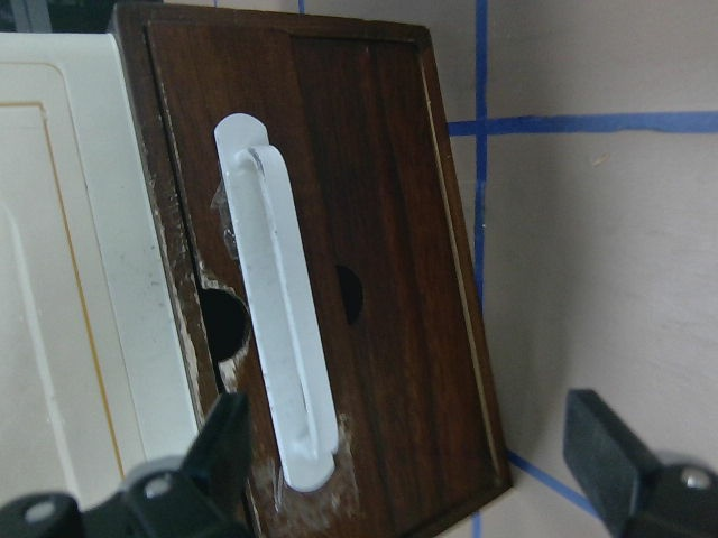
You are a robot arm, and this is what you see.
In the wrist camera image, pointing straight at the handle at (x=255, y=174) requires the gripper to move up.
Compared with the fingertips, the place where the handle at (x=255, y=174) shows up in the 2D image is higher.
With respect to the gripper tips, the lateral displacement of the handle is 7.3 cm to the left.
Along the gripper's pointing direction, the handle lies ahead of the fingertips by 12.7 cm.
